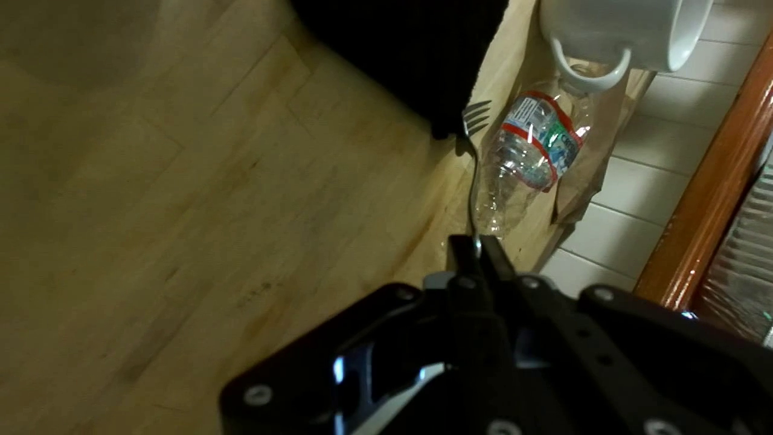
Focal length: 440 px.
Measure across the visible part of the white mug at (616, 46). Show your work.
Physical size ≈ 10.5 cm
Edges: (551, 46), (694, 46)
Size in the image = 694 - 551 = 143 px
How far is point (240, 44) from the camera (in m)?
0.179
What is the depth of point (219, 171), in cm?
19.2
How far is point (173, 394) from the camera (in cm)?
21.6
